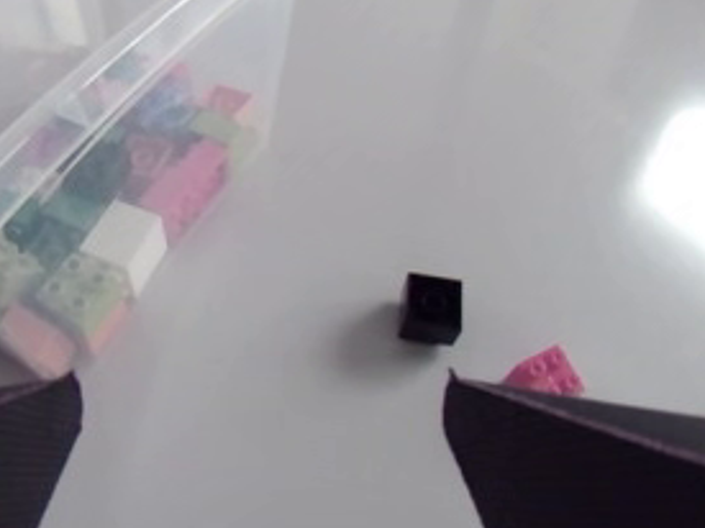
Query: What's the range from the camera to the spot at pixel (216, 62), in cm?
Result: around 25.4 centimeters
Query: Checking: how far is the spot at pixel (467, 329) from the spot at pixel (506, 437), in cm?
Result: around 24.7 centimeters
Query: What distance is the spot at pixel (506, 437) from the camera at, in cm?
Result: around 8.7 centimeters
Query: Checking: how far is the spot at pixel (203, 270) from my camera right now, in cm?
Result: around 32.9 centimeters
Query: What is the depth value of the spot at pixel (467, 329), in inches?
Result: around 13.0 inches
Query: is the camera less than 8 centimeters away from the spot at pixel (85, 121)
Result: no
